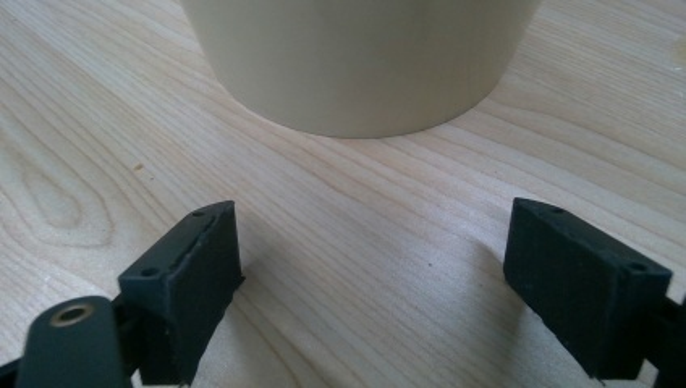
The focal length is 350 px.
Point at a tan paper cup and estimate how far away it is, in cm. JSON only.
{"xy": [347, 68], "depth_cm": 10.0}
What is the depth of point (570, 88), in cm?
13.9
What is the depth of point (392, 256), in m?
0.105
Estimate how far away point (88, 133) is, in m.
0.128
